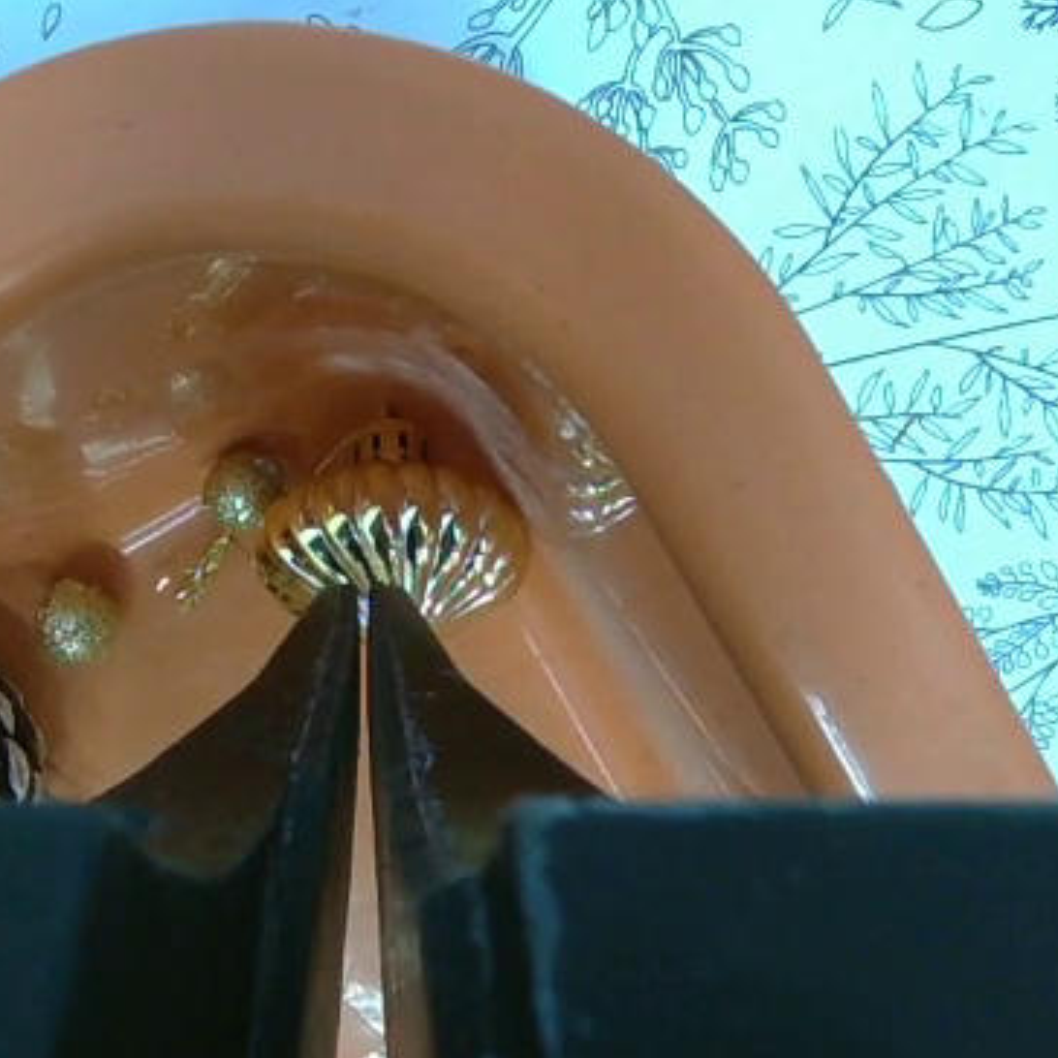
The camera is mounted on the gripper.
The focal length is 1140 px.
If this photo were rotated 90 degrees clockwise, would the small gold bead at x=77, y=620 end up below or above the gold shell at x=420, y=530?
Above
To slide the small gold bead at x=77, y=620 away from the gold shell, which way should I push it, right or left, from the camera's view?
Left
